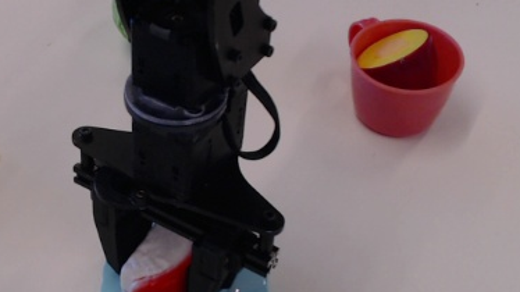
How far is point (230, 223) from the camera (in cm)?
33.9
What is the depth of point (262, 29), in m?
0.315
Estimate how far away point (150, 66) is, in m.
0.313
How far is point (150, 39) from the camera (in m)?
0.305
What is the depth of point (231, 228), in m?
0.348
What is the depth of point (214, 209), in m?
0.342
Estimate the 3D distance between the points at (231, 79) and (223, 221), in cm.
6.8
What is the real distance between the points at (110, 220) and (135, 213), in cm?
2.0
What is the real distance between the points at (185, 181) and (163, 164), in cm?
1.1
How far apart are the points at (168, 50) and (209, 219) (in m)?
0.091
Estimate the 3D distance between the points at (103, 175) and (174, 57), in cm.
9.2
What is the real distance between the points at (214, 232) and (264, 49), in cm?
8.0
